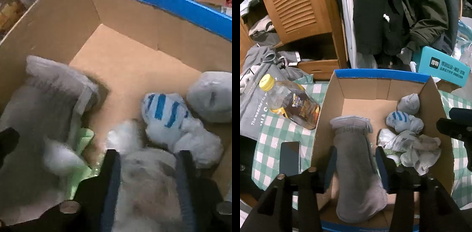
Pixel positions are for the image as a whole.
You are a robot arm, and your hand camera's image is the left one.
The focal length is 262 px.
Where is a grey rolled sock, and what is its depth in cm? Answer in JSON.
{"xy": [215, 95], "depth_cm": 24.2}
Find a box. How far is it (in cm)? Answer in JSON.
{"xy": [57, 10], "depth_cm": 25.9}
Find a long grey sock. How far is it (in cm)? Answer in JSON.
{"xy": [39, 116], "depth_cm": 22.2}
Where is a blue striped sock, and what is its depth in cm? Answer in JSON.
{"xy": [164, 114], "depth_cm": 23.5}
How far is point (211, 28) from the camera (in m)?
0.22
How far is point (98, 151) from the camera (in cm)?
28.0
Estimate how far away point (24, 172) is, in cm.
20.9
